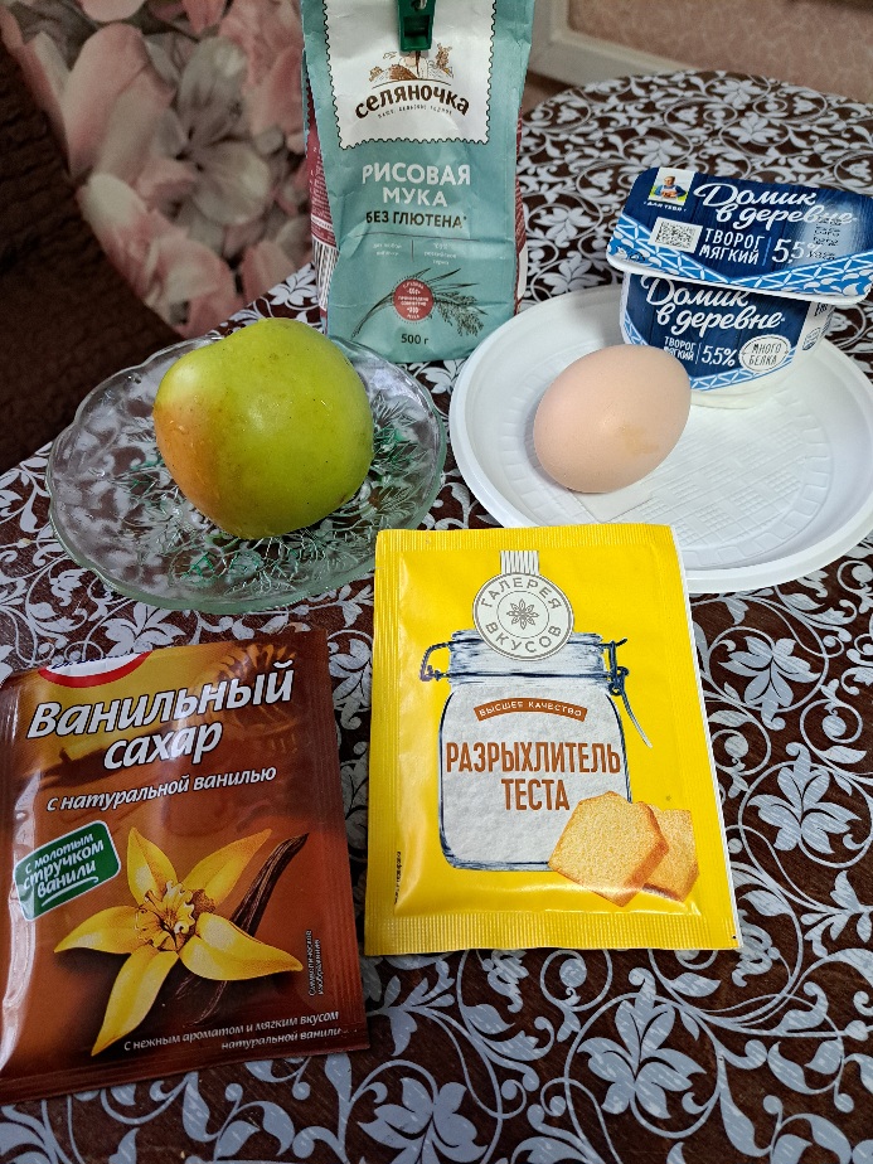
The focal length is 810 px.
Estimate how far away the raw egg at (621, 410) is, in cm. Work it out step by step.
Edge pixels: (534, 418), (688, 418)
Physical span ≈ 5.2 cm
Span in the image = 688 − 534 = 154 px
Distance from the camera = focal length × physical span / span in the image = 810 × 5.2 / 154 = 27.4 cm
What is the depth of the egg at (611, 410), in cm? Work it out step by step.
Edge pixels: (534, 418), (688, 418)
Physical span ≈ 5.1 cm
Span in the image = 688 − 534 = 154 px
Distance from the camera = focal length × physical span / span in the image = 810 × 5.1 / 154 = 26.8 cm
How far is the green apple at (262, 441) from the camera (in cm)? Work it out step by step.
Edge pixels: (154, 429), (373, 429)
Physical span ≈ 6.8 cm
Span in the image = 373 − 154 = 219 px
Distance from the camera = focal length × physical span / span in the image = 810 × 6.8 / 219 = 25.2 cm
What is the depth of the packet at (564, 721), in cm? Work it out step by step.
Edge pixels: (550, 527), (550, 947)
Physical span ≈ 11.5 cm
Span in the image = 947 − 527 = 420 px
Distance from the camera = focal length × physical span / span in the image = 810 × 11.5 / 420 = 22.2 cm
